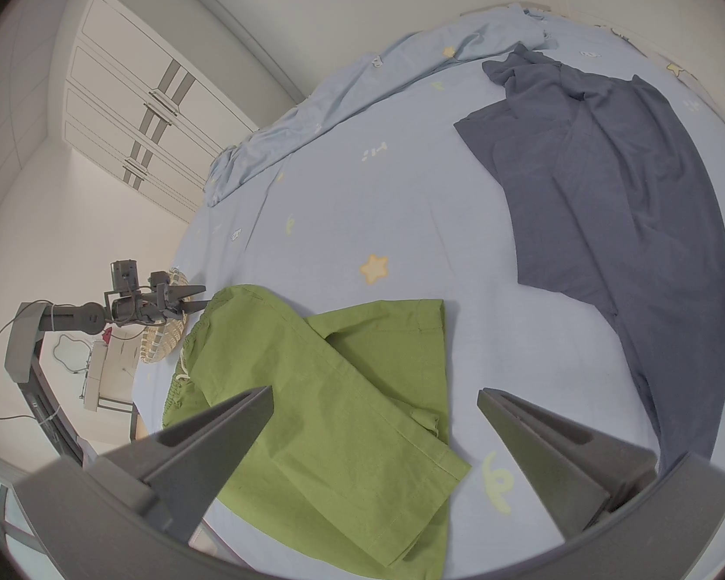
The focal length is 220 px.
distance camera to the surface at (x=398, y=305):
20.1 cm
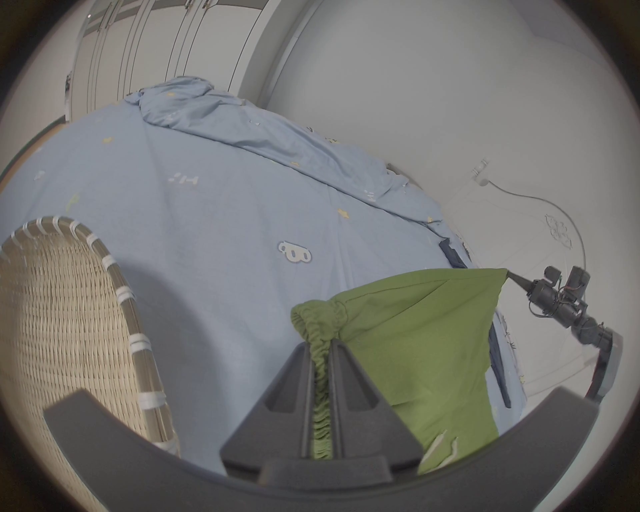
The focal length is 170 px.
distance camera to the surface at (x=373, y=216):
46.4 cm
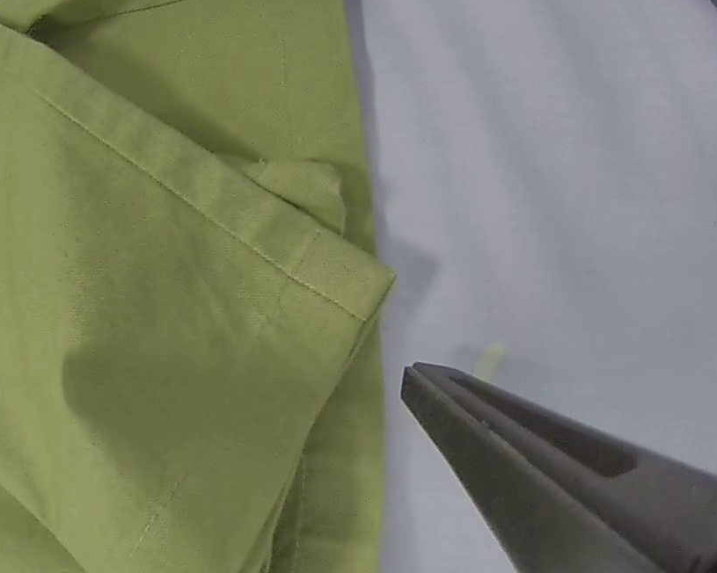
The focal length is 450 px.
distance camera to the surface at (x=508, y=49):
12.3 cm
